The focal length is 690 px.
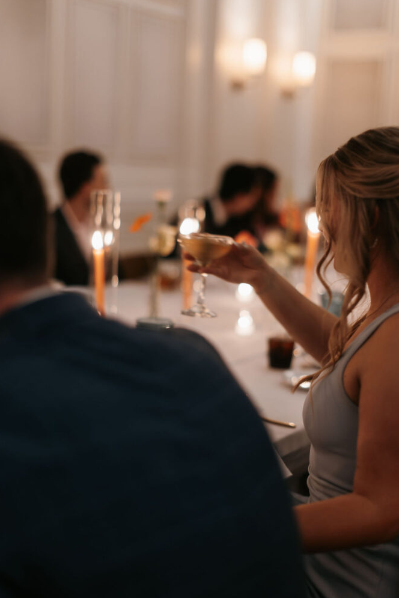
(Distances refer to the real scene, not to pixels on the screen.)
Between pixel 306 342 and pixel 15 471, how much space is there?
42.9 inches

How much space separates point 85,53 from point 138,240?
4.69 ft

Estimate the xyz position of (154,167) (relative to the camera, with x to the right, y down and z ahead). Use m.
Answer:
(-0.35, -1.03, 5.47)

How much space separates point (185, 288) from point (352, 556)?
1.38 metres

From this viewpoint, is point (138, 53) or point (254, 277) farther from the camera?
point (138, 53)

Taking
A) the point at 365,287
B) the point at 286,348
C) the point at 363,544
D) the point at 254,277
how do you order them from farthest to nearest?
the point at 286,348, the point at 254,277, the point at 365,287, the point at 363,544

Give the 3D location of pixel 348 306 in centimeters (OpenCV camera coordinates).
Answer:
(28, 1, 133)

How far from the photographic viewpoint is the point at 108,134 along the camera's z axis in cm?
507

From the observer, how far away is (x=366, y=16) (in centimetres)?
669

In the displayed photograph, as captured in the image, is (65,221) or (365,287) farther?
(65,221)

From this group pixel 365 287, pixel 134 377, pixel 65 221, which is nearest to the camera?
pixel 134 377

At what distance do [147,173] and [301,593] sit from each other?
487cm

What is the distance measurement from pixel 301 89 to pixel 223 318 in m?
4.47

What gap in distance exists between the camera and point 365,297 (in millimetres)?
1378

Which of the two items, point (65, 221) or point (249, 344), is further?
point (65, 221)

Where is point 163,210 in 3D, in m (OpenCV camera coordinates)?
(-0.13, -0.31, 2.45)

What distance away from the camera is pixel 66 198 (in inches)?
142

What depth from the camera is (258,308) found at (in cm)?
303

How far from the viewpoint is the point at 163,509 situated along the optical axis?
613mm

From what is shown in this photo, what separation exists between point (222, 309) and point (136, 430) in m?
2.36

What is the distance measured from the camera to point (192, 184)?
572cm

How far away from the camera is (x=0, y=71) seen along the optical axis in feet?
13.8

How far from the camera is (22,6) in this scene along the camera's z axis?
4.31 meters
